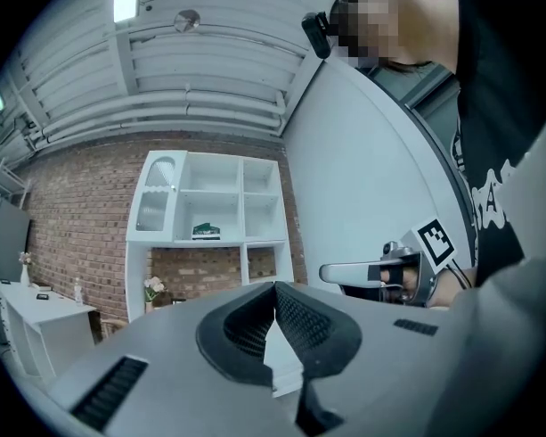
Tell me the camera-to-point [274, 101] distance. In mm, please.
That's 1382 mm.

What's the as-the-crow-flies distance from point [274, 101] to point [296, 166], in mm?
Roughly 950 mm.

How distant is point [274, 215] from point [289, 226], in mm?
Roughly 305 mm.

